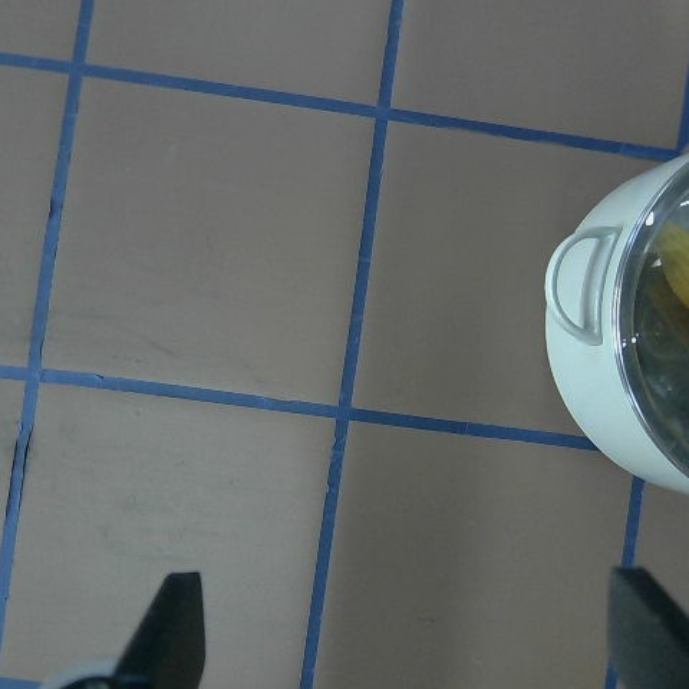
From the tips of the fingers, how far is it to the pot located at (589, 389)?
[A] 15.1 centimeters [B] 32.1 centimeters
B
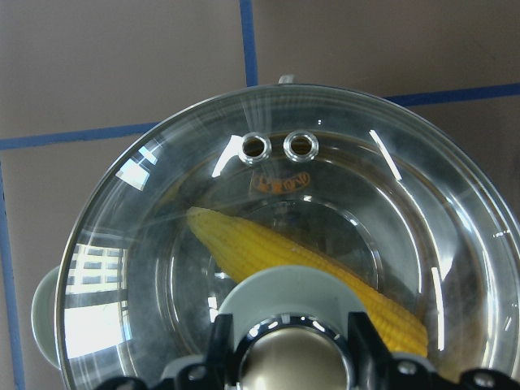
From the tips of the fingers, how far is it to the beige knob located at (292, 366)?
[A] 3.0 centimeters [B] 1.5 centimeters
A
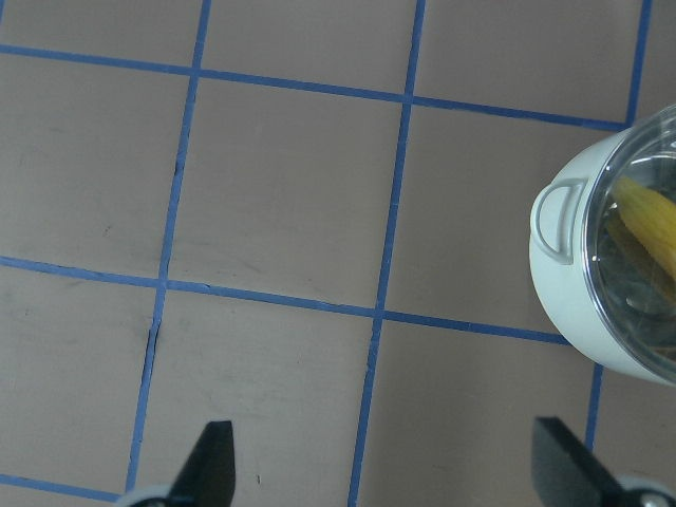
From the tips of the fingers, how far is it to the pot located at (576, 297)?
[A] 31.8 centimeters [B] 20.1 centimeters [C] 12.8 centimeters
A
